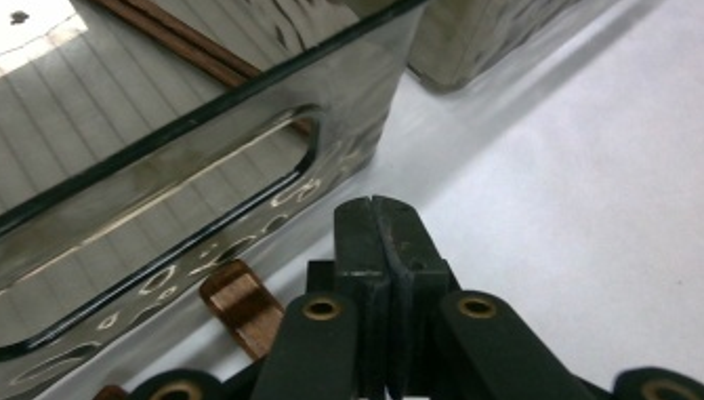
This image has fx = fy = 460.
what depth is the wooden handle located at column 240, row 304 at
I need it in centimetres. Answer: Looks like 12.9 cm.
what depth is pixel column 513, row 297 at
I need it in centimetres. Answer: Looks like 14.7 cm.
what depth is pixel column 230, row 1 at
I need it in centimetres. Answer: Looks like 18.3 cm.
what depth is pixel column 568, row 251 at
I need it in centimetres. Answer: Looks like 15.6 cm.
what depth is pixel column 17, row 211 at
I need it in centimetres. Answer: Looks like 6.4 cm.
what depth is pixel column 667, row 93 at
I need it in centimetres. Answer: Looks like 18.9 cm.
